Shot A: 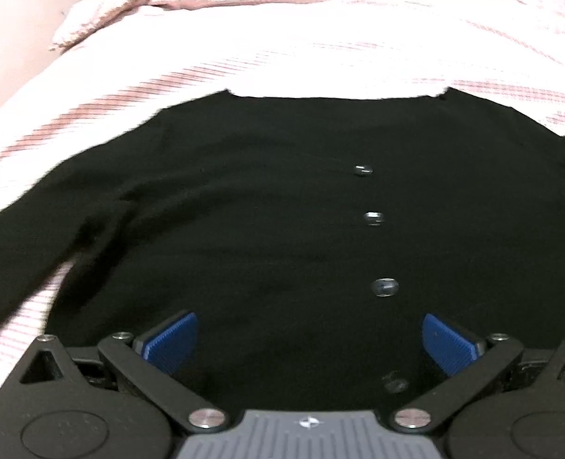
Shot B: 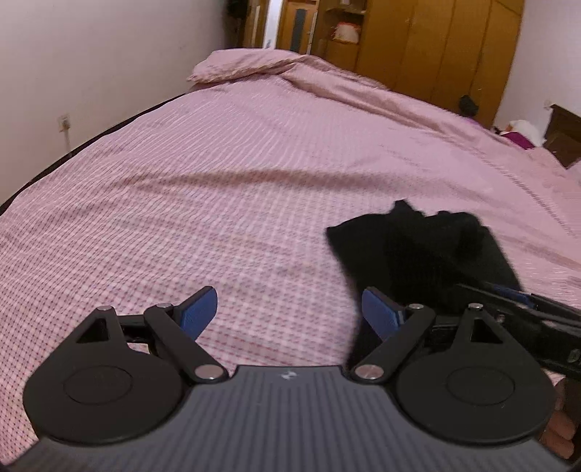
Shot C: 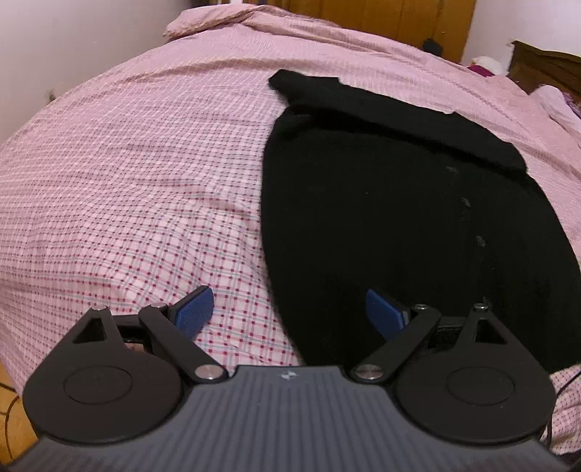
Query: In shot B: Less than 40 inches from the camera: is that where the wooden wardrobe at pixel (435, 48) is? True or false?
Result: false
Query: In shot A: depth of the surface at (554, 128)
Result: 12.2 inches
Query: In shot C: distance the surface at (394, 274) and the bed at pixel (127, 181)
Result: 8.7 inches
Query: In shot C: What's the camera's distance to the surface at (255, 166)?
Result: 9.0 inches
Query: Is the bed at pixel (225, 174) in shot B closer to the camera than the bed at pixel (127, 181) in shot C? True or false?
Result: false
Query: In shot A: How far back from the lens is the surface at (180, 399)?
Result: 2.7 inches
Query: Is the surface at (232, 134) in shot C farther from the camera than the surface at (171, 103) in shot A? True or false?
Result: false
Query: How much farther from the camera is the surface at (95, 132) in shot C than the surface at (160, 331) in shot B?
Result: 7.0 inches
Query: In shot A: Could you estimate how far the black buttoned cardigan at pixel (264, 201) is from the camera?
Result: 10.0 inches
